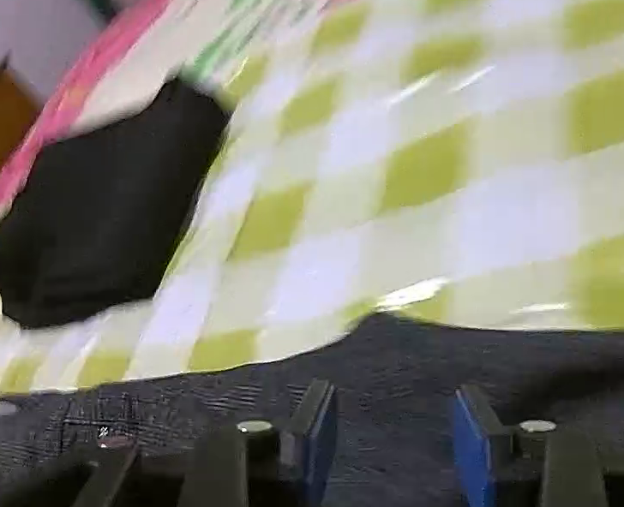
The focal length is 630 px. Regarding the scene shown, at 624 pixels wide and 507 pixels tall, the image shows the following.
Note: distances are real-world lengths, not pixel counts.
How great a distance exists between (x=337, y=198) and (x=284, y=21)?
0.37 meters

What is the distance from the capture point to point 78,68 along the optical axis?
1.43 meters

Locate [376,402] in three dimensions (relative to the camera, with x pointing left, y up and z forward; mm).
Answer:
(-23, -54, 231)

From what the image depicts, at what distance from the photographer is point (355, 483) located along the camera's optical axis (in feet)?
0.69

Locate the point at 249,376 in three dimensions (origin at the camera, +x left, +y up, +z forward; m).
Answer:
(0.028, -0.054, 0.279)

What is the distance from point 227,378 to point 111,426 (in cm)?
7.4

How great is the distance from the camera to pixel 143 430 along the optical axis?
11.39 inches

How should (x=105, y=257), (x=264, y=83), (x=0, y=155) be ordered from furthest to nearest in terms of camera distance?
(x=0, y=155) > (x=264, y=83) > (x=105, y=257)

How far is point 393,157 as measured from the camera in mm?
374

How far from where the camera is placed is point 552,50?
1.163 feet

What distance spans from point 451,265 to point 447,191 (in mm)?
52

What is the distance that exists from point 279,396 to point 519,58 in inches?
9.94

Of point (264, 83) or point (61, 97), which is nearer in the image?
point (264, 83)

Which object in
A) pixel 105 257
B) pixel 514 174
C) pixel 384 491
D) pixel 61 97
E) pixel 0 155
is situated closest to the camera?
pixel 384 491

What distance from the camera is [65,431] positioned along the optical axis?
0.32 meters

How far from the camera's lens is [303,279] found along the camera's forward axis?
0.35 meters

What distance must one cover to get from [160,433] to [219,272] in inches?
6.07

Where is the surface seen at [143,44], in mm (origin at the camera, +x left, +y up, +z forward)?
(317, 383, 1119)

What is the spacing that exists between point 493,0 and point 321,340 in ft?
0.97

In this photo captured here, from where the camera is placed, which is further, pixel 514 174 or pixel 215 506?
pixel 514 174

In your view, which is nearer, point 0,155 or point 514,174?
point 514,174

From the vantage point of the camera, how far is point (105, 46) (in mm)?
1408

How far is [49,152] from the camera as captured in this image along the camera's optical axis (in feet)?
2.06
